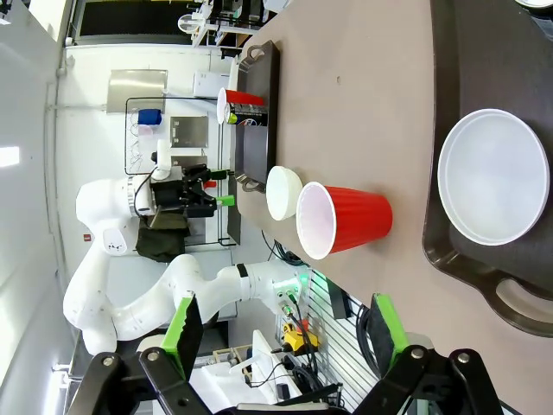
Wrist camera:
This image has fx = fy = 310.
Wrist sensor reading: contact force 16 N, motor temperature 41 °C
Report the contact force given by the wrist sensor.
The contact force is 16 N.

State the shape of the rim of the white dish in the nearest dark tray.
round

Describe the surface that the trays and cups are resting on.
They are resting on a plain, light brown tabletop.

I'd like to know which is nearer the camera: the red cup at (346,219) or the spot at pixel (28,146). Format: JSON
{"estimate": "red cup at (346,219)"}

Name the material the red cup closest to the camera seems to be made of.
plastic

I need to know which of the spot at pixel (309,340) and the spot at pixel (227,160) is farther from the camera. Format: JSON
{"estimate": "spot at pixel (227,160)"}

